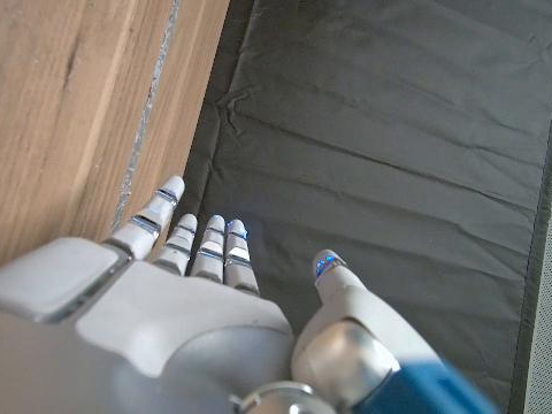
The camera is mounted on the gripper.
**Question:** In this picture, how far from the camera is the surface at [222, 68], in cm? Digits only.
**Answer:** 55.3

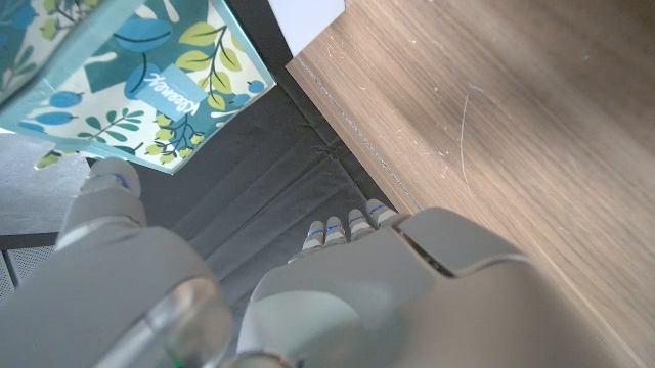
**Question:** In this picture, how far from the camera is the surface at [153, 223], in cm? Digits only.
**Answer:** 83.4

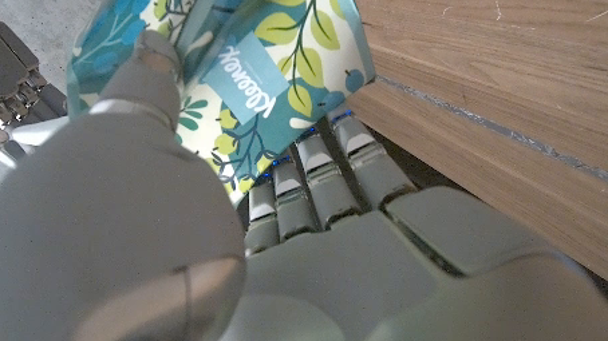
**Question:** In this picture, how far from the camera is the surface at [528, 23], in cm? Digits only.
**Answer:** 25.6

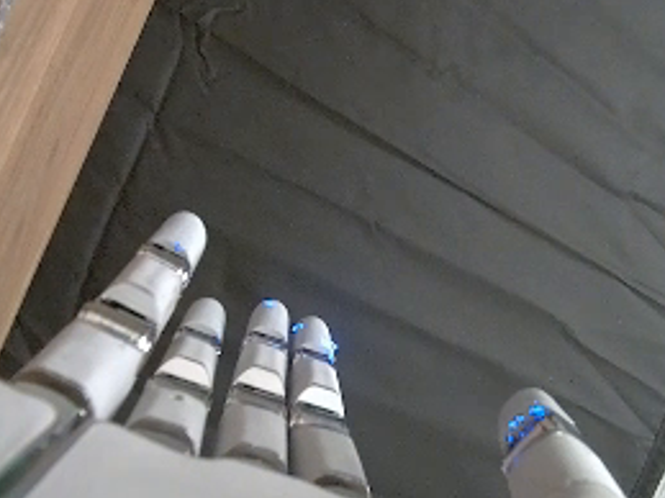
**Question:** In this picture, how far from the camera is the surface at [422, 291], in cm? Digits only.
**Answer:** 71.7

